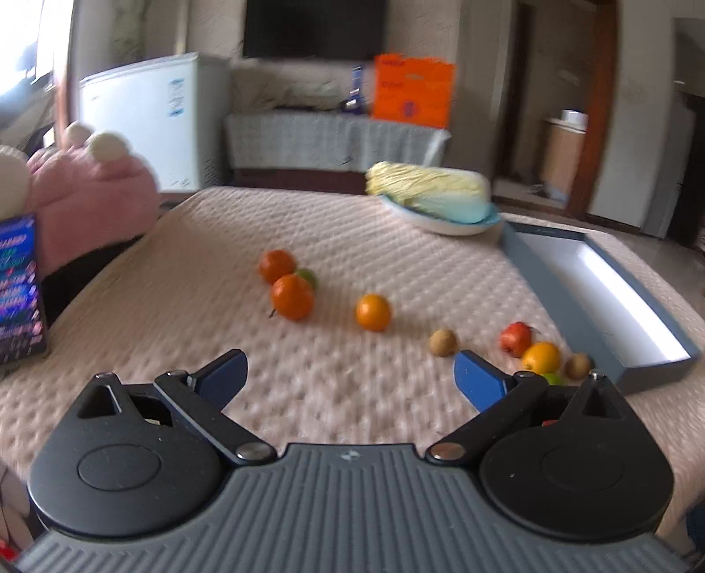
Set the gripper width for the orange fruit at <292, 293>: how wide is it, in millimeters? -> 38 millimeters
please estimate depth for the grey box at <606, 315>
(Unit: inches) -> 12.8 inches
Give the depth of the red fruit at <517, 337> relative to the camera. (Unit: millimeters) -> 257 millimeters
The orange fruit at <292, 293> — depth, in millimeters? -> 278 millimeters
